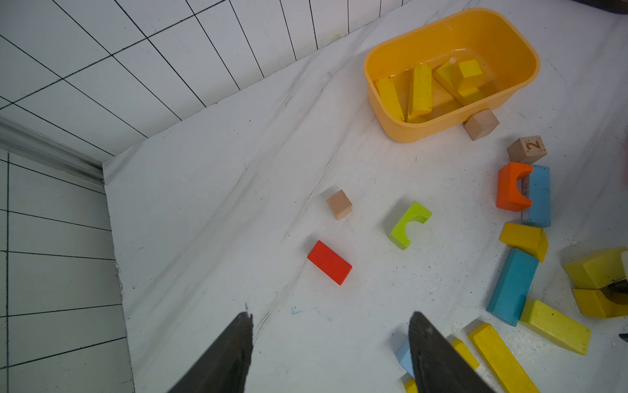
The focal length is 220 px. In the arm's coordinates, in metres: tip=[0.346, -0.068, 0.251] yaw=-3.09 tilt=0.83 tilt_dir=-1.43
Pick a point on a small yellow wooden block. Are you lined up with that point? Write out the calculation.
Small yellow wooden block: pixel (548, 322)
Where the gripper would land if it went straight down: (340, 295)
Error right in the image: about 0.245 m
Error up in the image: about -0.027 m
Image right, in the arm's axes = (cos(yaw), sin(yaw)) = (cos(-3.09), sin(-3.09)) = (-0.999, -0.052)
Image up, in the arm's axes = (-sin(yaw), cos(yaw)) = (0.052, -0.999)
Move = error right * image right + error up * image up = 0.245 * (-0.999, -0.052) + (-0.027) * (0.052, -0.999) = (-0.246, 0.014) m
New position = tip + move = (0.346, -0.068) + (-0.246, 0.014) = (0.100, -0.054) m
Distance to move = sqrt((-0.246)^2 + 0.014^2) = 0.246 m
Lined up (within 0.02 m)? 0.246 >= 0.02, so no
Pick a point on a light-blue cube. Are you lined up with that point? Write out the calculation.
Light-blue cube: pixel (511, 291)
Where the gripper would land if it went straight down: (340, 295)
Error right in the image: about 0.222 m
Error up in the image: about 0.006 m
Image right, in the arm's axes = (cos(yaw), sin(yaw)) = (cos(-3.09), sin(-3.09)) = (-0.999, -0.052)
Image up, in the arm's axes = (-sin(yaw), cos(yaw)) = (0.052, -0.999)
Move = error right * image right + error up * image up = 0.222 * (-0.999, -0.052) + 0.006 * (0.052, -0.999) = (-0.221, -0.018) m
New position = tip + move = (0.346, -0.068) + (-0.221, -0.018) = (0.125, -0.086) m
Distance to move = sqrt((-0.221)^2 + (-0.018)^2) = 0.222 m
Lined up (within 0.02 m)? 0.222 >= 0.02, so no
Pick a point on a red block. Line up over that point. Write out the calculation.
Red block: pixel (323, 257)
Where the gripper would land if it went straight down: (340, 295)
Error right in the image: about -0.021 m
Error up in the image: about 0.047 m
Image right, in the arm's axes = (cos(yaw), sin(yaw)) = (cos(-3.09), sin(-3.09)) = (-0.999, -0.052)
Image up, in the arm's axes = (-sin(yaw), cos(yaw)) = (0.052, -0.999)
Move = error right * image right + error up * image up = -0.021 * (-0.999, -0.052) + 0.047 * (0.052, -0.999) = (0.023, -0.046) m
New position = tip + move = (0.346, -0.068) + (0.023, -0.046) = (0.369, -0.114) m
Distance to move = sqrt(0.023^2 + (-0.046)^2) = 0.051 m
Lined up to begin with (within 0.02 m)? 0.051 >= 0.02, so no
